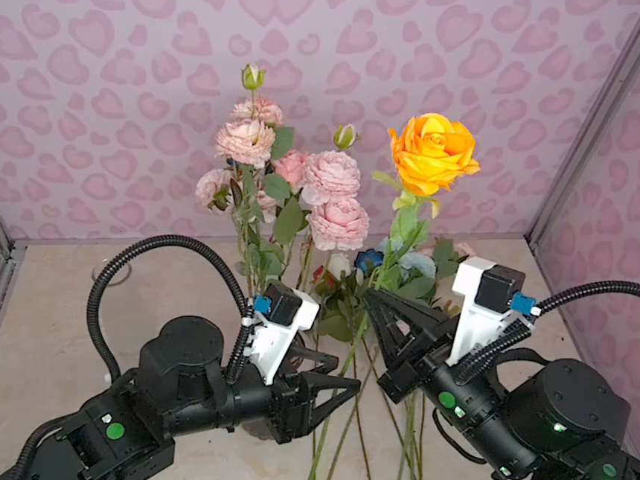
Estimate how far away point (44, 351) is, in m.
1.057
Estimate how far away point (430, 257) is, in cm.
111.6
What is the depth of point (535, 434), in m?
0.427
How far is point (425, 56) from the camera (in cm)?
96.1
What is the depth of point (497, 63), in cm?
96.7
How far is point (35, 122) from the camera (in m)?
1.048
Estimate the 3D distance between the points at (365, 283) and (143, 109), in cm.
54.1
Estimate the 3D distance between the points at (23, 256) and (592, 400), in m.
1.101
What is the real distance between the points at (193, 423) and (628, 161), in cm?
93.7
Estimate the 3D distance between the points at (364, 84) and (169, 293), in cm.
54.7
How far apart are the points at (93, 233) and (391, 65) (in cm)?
71.4
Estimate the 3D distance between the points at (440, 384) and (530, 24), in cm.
73.3
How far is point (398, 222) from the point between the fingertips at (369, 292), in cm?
8.7
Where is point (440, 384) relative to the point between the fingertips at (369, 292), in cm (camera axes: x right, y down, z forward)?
4.9, 8.2, -6.2
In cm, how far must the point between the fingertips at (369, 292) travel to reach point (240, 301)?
13.5
